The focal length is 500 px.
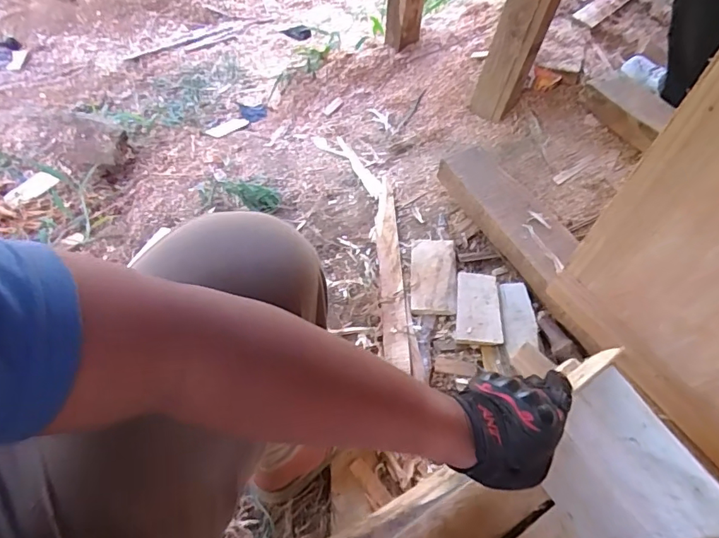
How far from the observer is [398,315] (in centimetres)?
95.9

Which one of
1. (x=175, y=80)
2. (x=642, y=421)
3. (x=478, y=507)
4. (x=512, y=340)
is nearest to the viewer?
(x=642, y=421)

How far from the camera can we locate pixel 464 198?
1060mm

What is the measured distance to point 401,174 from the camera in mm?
1238

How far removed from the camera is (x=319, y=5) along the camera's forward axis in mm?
2332

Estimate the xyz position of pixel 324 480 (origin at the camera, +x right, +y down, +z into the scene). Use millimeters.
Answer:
(-57, 340, 797)

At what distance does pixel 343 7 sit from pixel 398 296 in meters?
1.94

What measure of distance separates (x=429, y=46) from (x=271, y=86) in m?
0.56

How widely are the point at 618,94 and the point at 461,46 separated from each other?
1.520 feet

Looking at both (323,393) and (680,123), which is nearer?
(323,393)

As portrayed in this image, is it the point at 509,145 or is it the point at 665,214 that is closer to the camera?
the point at 665,214

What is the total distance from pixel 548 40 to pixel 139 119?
1257 millimetres

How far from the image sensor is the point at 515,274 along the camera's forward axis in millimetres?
1038

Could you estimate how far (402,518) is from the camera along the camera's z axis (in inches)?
16.81

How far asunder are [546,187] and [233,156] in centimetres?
82.7

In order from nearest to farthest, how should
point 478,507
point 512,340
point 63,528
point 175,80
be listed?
point 63,528
point 478,507
point 512,340
point 175,80

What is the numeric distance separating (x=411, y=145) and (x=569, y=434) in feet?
3.03

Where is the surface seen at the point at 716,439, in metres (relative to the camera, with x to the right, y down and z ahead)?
(0.538, 0.257, 0.749)

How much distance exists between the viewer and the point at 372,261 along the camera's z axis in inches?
40.98

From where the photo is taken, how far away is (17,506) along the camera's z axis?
33.4 cm

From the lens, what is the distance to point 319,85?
1.56 meters

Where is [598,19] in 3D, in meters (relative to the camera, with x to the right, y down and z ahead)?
(0.668, -0.698, 1.384)

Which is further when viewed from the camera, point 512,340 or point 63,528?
point 512,340
